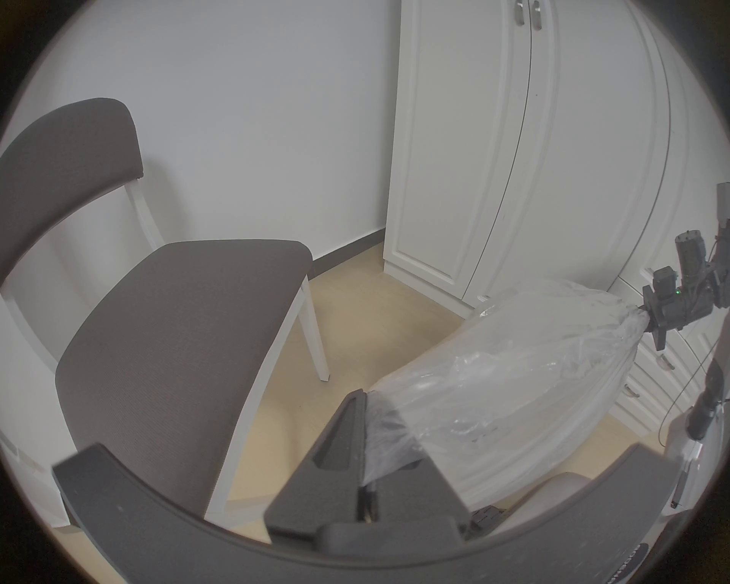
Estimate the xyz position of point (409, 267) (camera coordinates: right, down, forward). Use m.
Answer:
(0.190, -0.112, 0.823)

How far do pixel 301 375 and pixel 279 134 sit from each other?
0.756 metres

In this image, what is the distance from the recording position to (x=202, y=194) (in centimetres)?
41.2

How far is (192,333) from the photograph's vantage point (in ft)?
0.499

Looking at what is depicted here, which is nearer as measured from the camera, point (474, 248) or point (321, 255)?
point (474, 248)

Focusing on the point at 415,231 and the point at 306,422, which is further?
the point at 415,231

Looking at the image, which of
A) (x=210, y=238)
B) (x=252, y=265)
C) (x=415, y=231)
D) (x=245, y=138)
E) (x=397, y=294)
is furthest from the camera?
(x=397, y=294)

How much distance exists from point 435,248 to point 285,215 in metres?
0.562

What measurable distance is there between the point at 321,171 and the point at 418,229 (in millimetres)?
429

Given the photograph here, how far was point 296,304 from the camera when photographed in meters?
0.287

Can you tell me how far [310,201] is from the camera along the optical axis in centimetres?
69.8

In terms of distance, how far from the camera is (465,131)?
414 mm

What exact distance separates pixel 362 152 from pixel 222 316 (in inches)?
33.85

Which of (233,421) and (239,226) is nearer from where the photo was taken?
(233,421)

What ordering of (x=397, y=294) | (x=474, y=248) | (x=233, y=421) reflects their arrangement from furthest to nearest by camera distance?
(x=397, y=294) → (x=474, y=248) → (x=233, y=421)

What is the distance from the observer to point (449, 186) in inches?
21.28

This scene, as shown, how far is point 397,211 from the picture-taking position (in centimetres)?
72.8

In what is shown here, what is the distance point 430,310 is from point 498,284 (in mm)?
296

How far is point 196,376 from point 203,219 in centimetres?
54.5

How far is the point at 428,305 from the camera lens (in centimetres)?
81.5

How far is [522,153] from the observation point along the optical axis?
345 millimetres

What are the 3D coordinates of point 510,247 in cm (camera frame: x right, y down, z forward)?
(43.7, -13.9, 49.9)

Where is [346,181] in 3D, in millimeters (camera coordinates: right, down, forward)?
(-79, -479, 767)
